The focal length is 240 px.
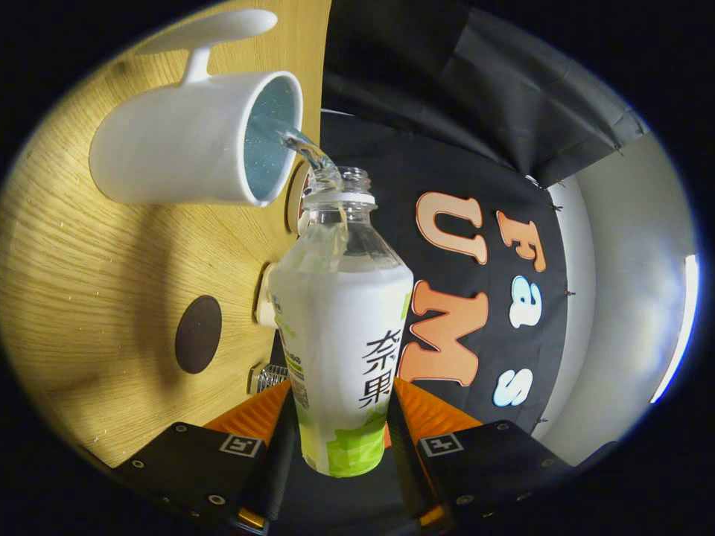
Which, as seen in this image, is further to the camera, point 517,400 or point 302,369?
point 517,400

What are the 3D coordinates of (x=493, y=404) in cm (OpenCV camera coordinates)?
(49.2, 54.1, 63.0)

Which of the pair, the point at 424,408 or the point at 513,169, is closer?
the point at 424,408

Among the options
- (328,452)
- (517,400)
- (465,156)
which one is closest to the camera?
(328,452)

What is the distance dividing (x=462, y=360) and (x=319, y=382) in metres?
0.707

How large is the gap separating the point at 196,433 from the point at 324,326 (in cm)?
7.4

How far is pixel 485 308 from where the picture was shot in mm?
708

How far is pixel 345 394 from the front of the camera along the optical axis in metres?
0.090

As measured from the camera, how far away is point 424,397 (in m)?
0.107

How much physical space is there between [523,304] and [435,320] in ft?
1.339

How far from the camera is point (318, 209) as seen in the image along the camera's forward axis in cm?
9.3

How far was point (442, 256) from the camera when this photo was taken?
72.9 cm

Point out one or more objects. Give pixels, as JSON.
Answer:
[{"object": "white mug", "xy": [181, 145]}, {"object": "dark round coaster", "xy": [198, 334]}, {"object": "clear plastic bottle", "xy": [341, 327]}, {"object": "pale wall", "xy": [628, 298]}, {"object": "metal clamp", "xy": [267, 378]}, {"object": "thin clear stream", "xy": [307, 152]}]

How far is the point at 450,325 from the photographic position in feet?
2.196

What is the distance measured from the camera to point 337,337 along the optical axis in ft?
0.271

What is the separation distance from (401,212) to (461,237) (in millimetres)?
226

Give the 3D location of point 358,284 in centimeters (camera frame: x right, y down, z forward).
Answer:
(0.0, 0.6, 7.8)

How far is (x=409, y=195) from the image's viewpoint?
0.771 meters
